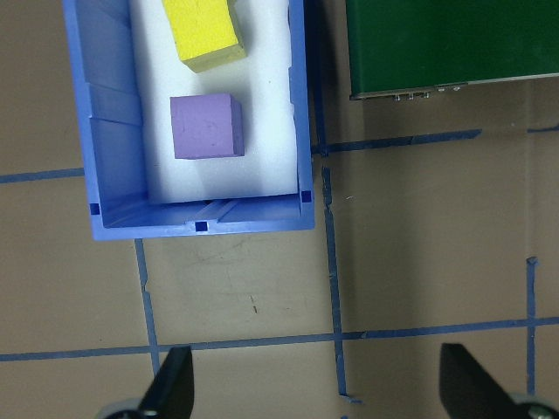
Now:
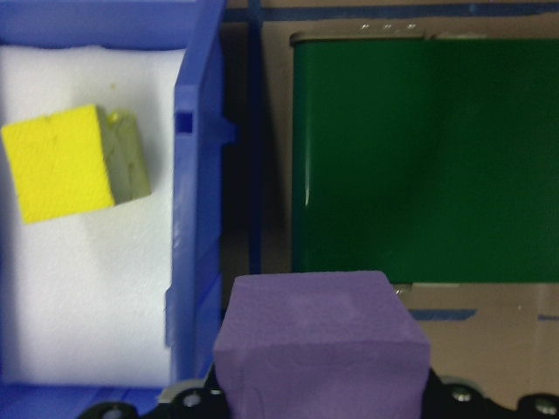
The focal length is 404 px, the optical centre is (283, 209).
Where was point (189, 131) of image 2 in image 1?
out of view
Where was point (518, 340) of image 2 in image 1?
[514, 149]
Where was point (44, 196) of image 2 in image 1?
[193, 41]
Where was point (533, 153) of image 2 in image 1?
out of view
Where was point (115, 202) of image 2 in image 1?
[238, 41]
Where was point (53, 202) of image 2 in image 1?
[199, 44]
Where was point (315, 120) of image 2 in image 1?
out of view
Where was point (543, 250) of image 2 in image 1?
[520, 54]
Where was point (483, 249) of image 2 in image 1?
[480, 56]
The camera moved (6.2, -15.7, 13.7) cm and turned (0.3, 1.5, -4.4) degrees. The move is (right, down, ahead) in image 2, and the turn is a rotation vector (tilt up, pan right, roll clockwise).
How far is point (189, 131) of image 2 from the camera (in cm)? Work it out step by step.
In image 1: out of view, so can't triangulate
Estimated depth ≈ 19.5 cm
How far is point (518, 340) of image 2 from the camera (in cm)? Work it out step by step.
In image 1: (514, 149)
Lens distortion: small
Corrected for the turn = (514, 149) rotated by (-0.3, -1.5, 4.4) degrees = (504, 169)
Disparity in y = 169 - 340 = -171 px
Pixels from centre = 169 - 209 = -40 px
Depth = (focal length * move down - pixels from centre * move ahead) / disparity = (404 * (-15.7) - (-40) * 13.7) / (-171) = (-6342.8 - (-548)) / (-171) = -5794.8 / (-171) = 33.9 cm
